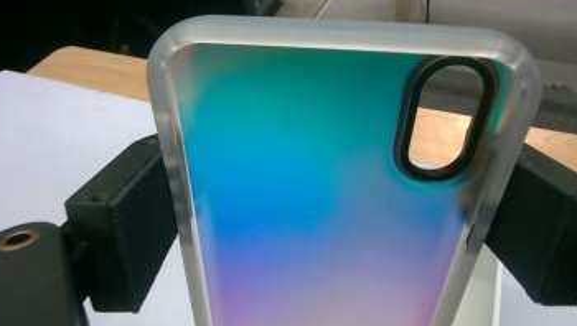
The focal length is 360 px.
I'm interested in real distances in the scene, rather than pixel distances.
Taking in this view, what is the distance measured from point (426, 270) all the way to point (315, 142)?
46mm

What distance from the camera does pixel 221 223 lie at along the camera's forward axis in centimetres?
8.9

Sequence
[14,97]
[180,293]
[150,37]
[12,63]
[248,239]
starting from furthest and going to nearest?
[150,37] → [12,63] → [14,97] → [180,293] → [248,239]

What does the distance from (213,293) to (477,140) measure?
7.7 cm

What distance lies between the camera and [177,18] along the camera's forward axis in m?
1.429

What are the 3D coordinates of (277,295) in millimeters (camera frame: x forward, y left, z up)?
(100, 3, -37)

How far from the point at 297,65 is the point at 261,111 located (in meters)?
0.012

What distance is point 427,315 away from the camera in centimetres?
9.8

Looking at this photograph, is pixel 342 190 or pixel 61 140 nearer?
pixel 342 190

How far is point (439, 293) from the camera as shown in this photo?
0.309 ft

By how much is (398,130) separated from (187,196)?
0.050m

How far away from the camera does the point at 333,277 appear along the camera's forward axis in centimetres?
9.5

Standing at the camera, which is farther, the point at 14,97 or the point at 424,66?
the point at 14,97

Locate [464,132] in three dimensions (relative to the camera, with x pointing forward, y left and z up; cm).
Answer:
(40.0, -19.9, 3.5)

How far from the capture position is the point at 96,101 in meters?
0.477

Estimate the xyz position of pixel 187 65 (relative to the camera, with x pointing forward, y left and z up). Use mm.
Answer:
(70, 20, 19)

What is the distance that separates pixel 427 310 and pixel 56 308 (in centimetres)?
8.7

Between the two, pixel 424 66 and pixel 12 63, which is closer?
pixel 424 66

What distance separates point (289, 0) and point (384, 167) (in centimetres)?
206.6

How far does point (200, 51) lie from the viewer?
6.8 cm

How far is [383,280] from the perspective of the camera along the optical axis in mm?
94

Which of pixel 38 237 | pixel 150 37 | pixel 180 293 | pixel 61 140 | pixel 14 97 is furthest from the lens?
pixel 150 37

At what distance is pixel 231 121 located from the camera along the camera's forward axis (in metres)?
0.075
